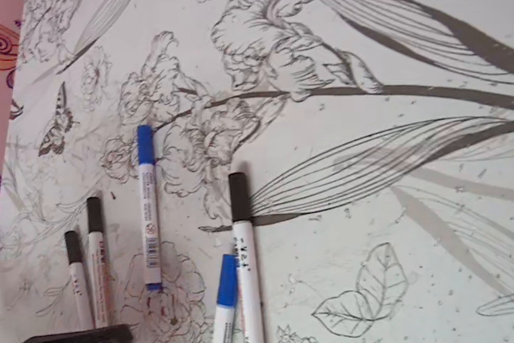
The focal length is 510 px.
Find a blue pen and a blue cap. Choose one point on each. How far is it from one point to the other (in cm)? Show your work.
Blue pen: pixel (146, 131), depth ≈ 45.9 cm
Blue cap: pixel (227, 265), depth ≈ 37.5 cm
Offset across the image ≈ 12.0 cm
Depth offset = 45.9 - 37.5 = 8.4 cm
Straight-line distance = √(offset across the image² + depth offset²) = √(12.0² + 8.4²) = 14.6 cm
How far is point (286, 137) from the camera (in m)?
0.36
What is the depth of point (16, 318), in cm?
63.4
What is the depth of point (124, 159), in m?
0.49
